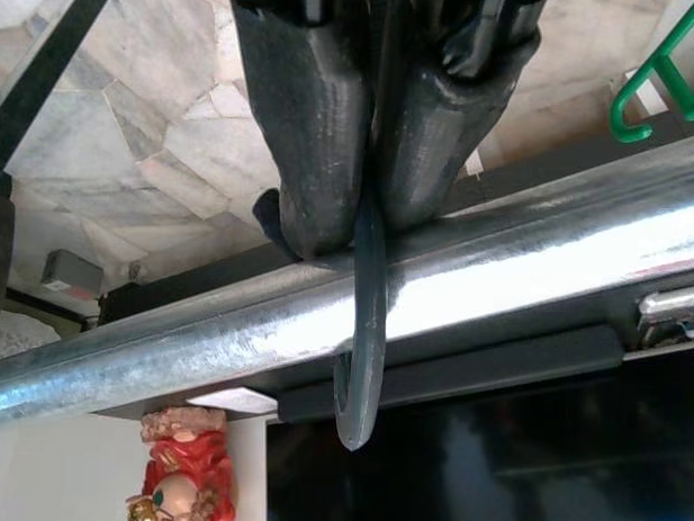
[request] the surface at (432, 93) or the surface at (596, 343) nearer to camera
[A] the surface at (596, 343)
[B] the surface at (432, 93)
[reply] [B]
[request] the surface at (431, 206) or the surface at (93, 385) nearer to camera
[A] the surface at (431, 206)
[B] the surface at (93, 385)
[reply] [A]
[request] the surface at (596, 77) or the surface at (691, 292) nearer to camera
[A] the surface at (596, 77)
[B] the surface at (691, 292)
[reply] [B]
